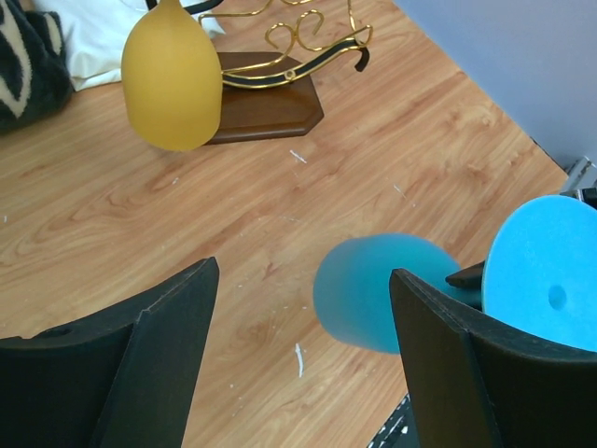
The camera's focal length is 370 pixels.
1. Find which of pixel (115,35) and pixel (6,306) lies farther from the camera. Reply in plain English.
The more distant is pixel (115,35).
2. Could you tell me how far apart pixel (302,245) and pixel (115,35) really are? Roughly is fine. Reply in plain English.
About 34 cm.
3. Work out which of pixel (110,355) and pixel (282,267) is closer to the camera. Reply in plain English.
Pixel (110,355) sits closer.
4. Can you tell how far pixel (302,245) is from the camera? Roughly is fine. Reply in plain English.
About 43 cm from the camera.
